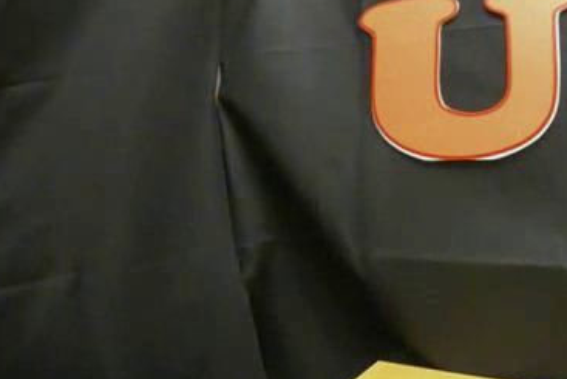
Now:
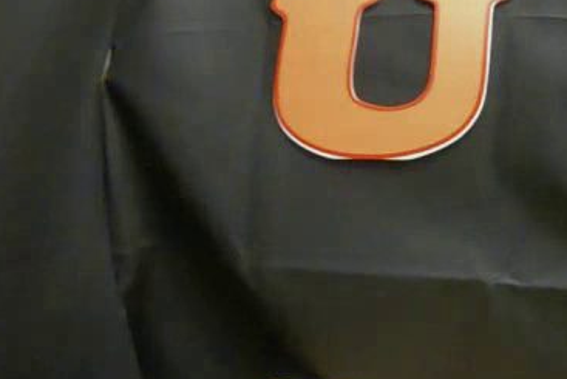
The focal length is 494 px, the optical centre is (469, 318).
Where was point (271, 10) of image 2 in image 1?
[359, 28]
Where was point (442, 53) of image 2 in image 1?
[517, 60]
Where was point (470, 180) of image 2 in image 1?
[551, 176]
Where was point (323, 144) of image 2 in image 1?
[418, 148]
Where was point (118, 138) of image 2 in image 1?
[233, 147]
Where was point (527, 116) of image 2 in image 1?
out of view
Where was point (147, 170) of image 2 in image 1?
[262, 175]
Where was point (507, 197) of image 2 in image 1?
out of view
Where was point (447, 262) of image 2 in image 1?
[534, 251]
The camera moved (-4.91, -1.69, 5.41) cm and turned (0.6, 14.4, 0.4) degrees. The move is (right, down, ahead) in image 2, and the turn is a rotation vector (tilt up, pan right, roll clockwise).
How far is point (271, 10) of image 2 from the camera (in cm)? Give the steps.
Same point in image 1: (359, 28)
Lens distortion: too large to triangulate
Depth by eye ≈ 48.8 cm
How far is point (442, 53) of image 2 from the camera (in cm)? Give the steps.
Same point in image 1: (517, 60)
Lens distortion: too large to triangulate
Depth by eye ≈ 49.5 cm
